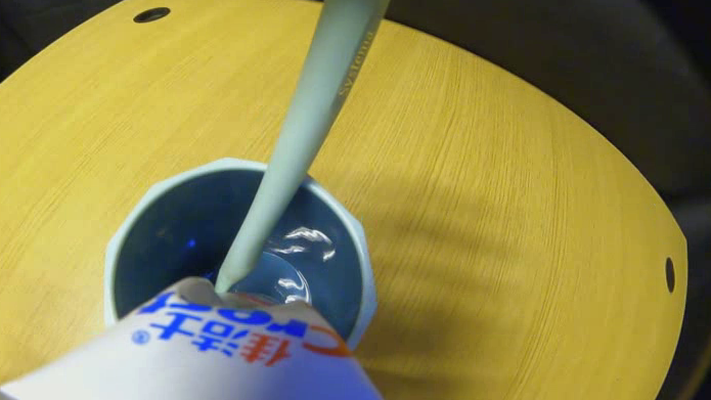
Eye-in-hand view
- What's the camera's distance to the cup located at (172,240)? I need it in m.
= 0.099
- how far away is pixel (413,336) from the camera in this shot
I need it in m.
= 0.194
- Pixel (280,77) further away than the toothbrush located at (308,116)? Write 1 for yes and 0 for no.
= 1
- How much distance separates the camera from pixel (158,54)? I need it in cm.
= 28.5
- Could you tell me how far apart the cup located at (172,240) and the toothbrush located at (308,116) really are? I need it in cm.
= 7.0
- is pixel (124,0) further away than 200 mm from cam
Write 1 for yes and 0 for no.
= 1
